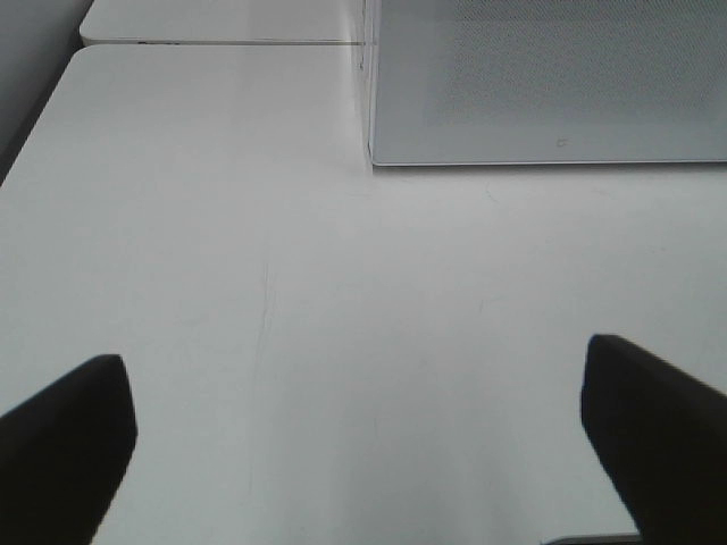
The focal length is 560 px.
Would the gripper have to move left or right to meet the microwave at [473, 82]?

Right.

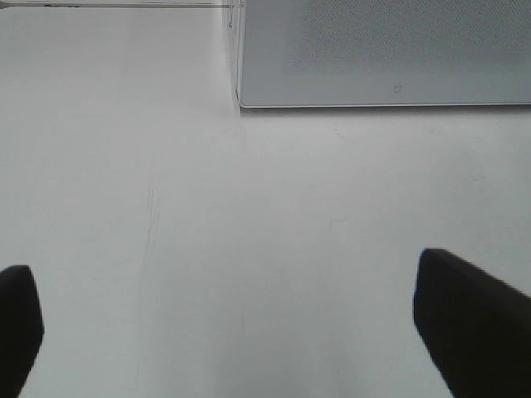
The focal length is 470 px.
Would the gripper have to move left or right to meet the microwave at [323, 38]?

Right.

